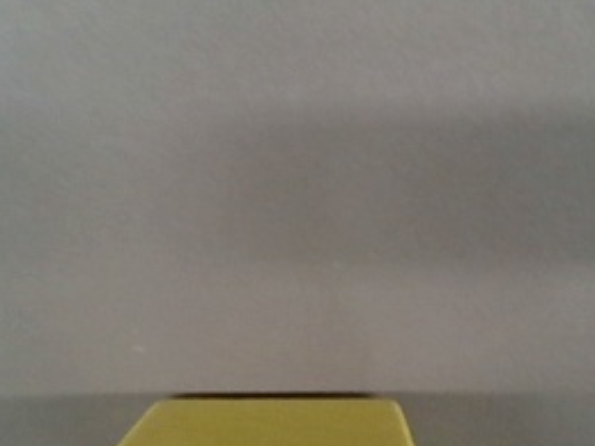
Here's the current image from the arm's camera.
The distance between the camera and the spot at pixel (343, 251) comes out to 176 mm.
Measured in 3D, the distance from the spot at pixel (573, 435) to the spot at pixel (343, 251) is 63 mm.
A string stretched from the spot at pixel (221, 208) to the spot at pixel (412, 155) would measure 38 mm.
